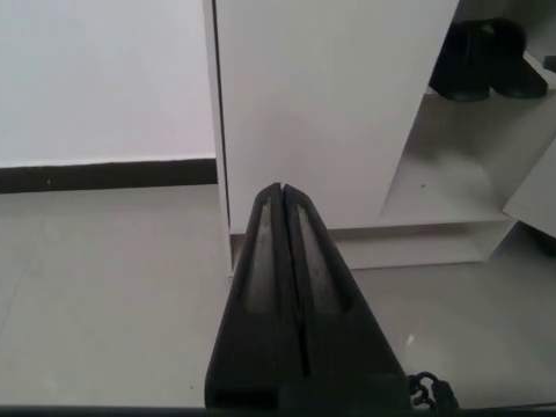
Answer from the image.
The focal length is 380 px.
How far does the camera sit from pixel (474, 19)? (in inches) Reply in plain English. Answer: The camera sees pixel (474, 19) at a depth of 24.0 inches.
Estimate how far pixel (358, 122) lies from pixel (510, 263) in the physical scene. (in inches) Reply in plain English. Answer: The direct distance between pixel (510, 263) and pixel (358, 122) works out to 19.1 inches.
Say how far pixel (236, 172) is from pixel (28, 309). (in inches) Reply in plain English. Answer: The straight-line distance between pixel (236, 172) and pixel (28, 309) is 17.2 inches.
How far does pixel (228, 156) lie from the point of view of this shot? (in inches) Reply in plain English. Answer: In camera coordinates, pixel (228, 156) has a depth of 17.9 inches.
